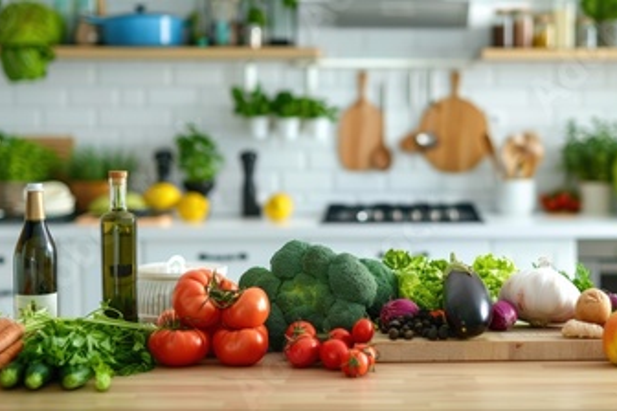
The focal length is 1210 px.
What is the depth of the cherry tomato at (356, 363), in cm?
246.3
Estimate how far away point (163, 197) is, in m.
5.69
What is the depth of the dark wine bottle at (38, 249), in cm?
271.3
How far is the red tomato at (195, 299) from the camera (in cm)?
254.5
